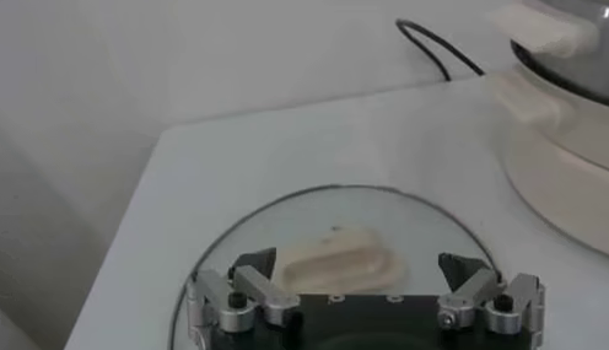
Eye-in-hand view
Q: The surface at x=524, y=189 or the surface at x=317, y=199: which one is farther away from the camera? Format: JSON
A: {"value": "surface at x=317, y=199"}
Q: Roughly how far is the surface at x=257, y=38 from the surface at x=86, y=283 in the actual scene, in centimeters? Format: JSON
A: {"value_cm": 59.8}
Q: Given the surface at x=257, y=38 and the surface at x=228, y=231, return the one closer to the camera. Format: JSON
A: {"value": "surface at x=228, y=231"}
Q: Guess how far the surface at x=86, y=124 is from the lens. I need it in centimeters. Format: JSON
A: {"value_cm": 62.5}
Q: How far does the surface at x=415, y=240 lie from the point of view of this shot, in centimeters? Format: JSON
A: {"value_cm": 37.7}
